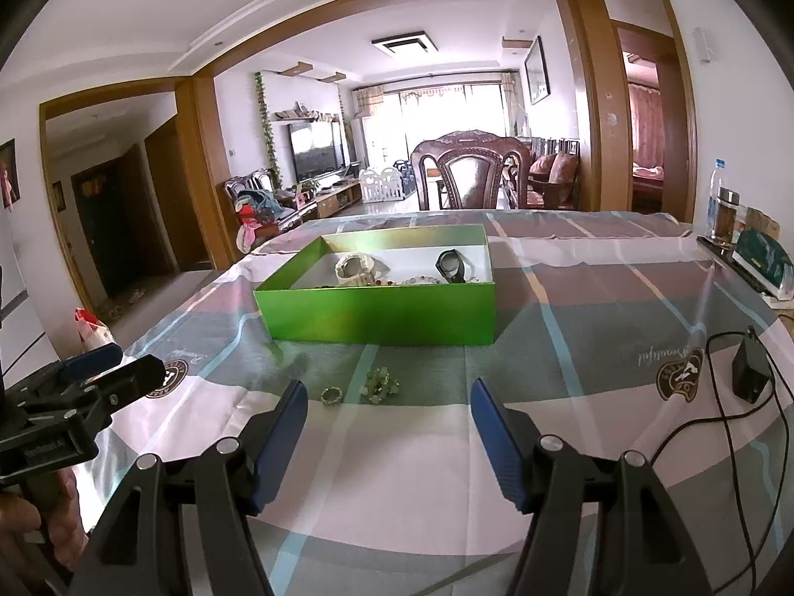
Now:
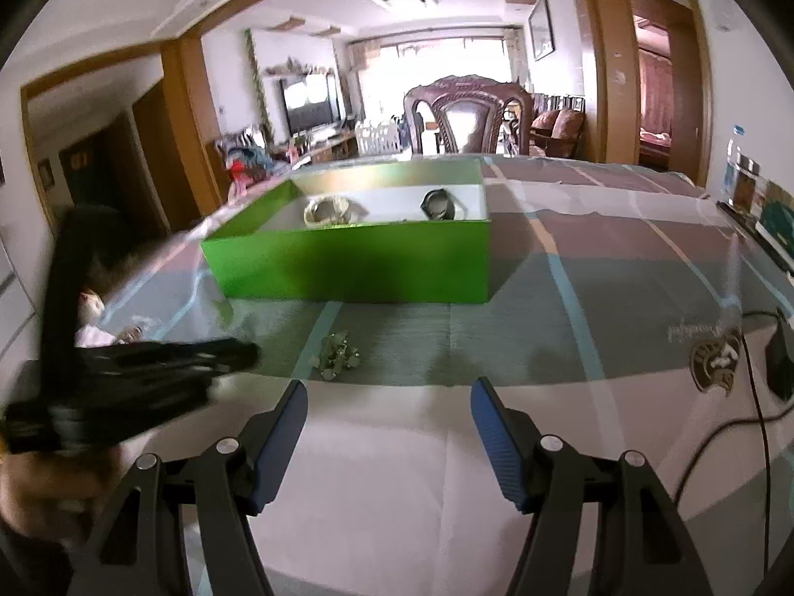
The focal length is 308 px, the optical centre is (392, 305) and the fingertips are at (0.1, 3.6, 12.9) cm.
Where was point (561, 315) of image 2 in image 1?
[551, 352]
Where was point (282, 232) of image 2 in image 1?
[321, 286]
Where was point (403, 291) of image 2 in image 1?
[427, 337]
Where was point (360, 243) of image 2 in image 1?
[389, 299]
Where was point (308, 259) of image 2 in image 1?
[346, 310]
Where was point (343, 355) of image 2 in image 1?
[386, 384]
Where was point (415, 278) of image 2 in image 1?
[436, 327]
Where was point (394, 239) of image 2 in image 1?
[417, 296]
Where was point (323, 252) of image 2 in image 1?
[358, 304]
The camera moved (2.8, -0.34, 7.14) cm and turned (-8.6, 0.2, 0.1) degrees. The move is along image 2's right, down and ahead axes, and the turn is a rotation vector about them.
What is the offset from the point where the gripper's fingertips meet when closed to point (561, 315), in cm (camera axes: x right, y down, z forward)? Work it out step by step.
In image 1: (551, 352)
Lens distortion: too large to triangulate
Depth by eye ≈ 22.0 cm
Right of the camera ≈ 13.7 cm
Down from the camera ≈ 0.8 cm
From the fingertips = (right, down, depth) − fingertips = (13.7, 0.8, 22.0) − (0.1, 3.6, 12.9) = (13.6, -2.8, 9.1) cm
Would closing now pinch that exact spot? no
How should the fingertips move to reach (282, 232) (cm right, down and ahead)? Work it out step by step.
In image 1: (321, 286)
Lens distortion: too large to triangulate
Depth by eye ≈ 23.5 cm
Right of the camera ≈ -8.9 cm
Down from the camera ≈ -6.0 cm
From the fingertips = (right, down, depth) − fingertips = (-8.9, -6.0, 23.5) − (0.1, 3.6, 12.9) = (-9.0, -9.6, 10.6) cm
Would closing now pinch that exact spot? no
